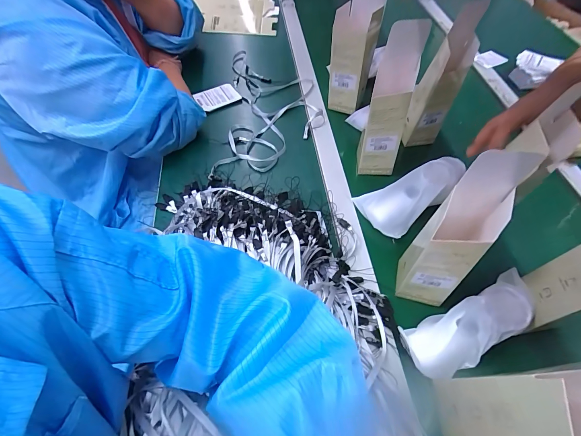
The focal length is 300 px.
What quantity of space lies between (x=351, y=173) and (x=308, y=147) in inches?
6.25

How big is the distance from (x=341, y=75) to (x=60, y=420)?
0.651 metres

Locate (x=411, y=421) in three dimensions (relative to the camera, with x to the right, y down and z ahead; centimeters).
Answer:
(13.4, 22.5, 33.8)

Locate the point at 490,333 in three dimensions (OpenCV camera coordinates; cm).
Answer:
(24.6, 14.2, 37.5)

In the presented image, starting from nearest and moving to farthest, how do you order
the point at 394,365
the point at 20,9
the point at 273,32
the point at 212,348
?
the point at 212,348
the point at 394,365
the point at 20,9
the point at 273,32

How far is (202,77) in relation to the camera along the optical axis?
36.72 inches

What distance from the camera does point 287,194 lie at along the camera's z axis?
1.766 feet

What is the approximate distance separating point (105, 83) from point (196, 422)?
0.508 metres

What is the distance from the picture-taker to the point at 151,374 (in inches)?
14.47

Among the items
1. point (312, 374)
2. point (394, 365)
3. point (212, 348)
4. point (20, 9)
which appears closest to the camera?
point (312, 374)

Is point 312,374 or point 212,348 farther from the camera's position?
point 212,348

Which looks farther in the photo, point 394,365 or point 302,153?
point 302,153

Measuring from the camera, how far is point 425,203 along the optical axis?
1.633 feet

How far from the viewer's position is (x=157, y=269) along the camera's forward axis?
12.53 inches

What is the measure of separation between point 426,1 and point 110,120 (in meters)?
1.141

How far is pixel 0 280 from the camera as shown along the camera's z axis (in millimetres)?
191

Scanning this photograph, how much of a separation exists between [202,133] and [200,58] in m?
0.410

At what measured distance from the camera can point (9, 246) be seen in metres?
0.201

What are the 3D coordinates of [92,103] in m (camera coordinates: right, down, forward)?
(-0.327, -0.189, 0.502)

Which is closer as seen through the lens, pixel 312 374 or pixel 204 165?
pixel 312 374

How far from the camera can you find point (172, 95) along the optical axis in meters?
0.529

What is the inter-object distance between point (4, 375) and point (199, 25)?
87.1cm

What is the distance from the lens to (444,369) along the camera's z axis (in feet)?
1.242
